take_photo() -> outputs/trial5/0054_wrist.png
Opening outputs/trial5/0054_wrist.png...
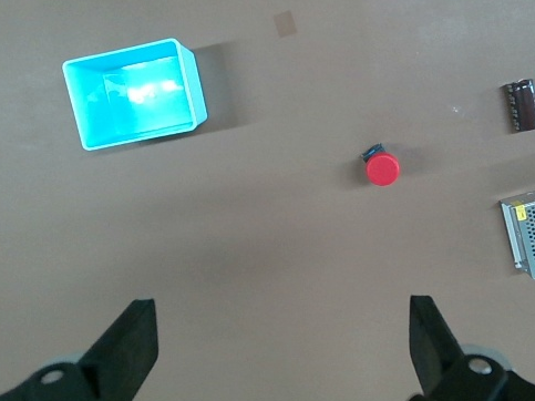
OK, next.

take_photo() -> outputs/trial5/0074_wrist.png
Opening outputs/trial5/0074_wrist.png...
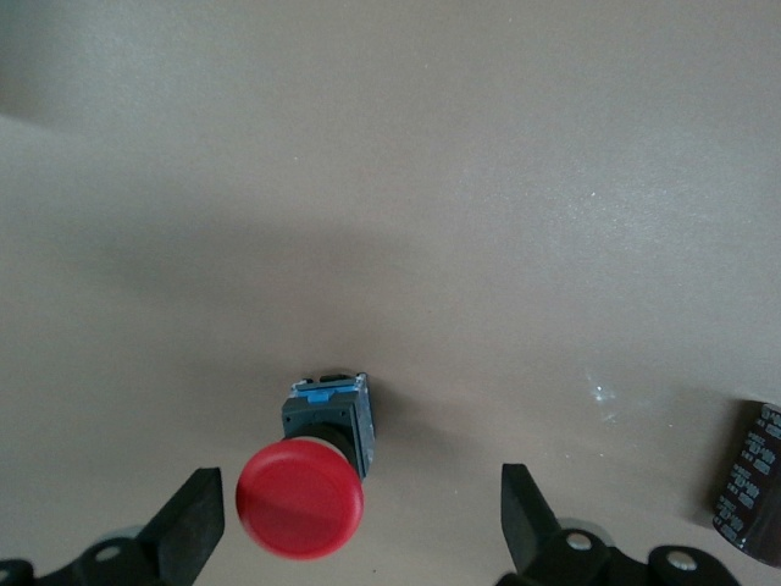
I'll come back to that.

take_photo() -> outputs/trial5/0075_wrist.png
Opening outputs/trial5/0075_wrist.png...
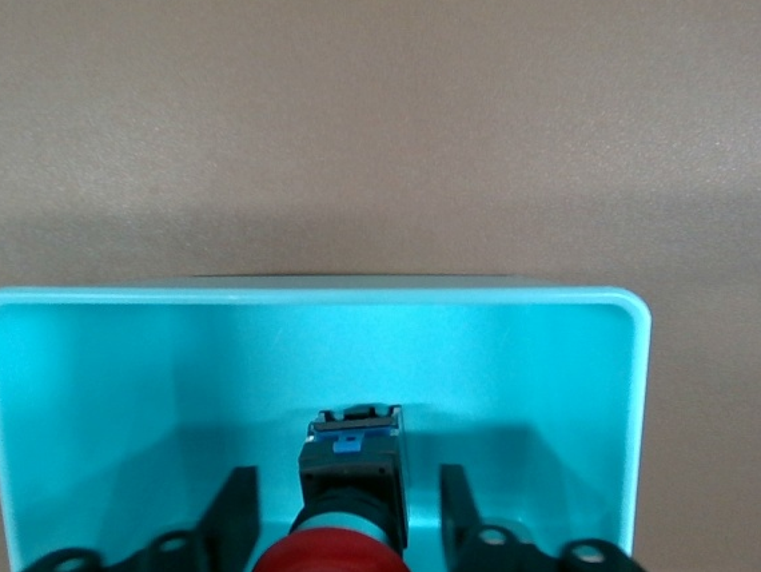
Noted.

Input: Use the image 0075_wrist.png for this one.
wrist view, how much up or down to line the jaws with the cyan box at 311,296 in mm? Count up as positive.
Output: 67
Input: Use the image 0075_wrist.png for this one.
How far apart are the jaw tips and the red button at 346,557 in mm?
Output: 59
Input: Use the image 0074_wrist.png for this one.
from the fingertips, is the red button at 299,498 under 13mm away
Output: No
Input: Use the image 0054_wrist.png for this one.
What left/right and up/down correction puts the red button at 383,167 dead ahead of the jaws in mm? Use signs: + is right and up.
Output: 91, 8
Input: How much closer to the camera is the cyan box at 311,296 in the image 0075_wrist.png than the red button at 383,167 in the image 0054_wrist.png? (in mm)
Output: 382
